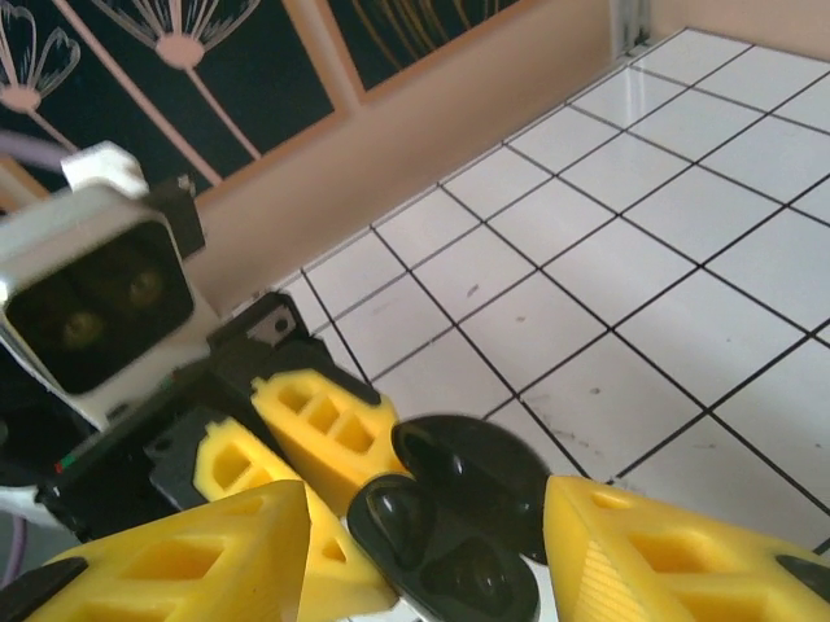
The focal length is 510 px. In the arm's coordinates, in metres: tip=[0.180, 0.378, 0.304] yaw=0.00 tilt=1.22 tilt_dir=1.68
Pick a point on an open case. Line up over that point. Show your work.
Open case: pixel (448, 550)
Spot straight below the gripper: (460, 547)
Gap right in the image ~ -0.003 m
Gap up in the image ~ 0.000 m
Image right, in the arm's axes = (cos(yaw), sin(yaw)) = (cos(0.00), sin(0.00)) = (1.000, 0.000)
Image up, in the arm's axes = (-sin(yaw), cos(yaw)) = (0.000, 1.000)
Move = gap right * image right + gap up * image up = -0.003 * (1.000, 0.000) + 0.000 * (0.000, 1.000) = (-0.003, 0.000) m
New position = tip + move = (0.180, 0.378) + (-0.003, 0.000) = (0.177, 0.378) m
Length of the move = sqrt((-0.003)**2 + 0.000**2) = 0.003 m
Lined up before the move (within 0.02 m)? 0.003 < 0.02, so yes
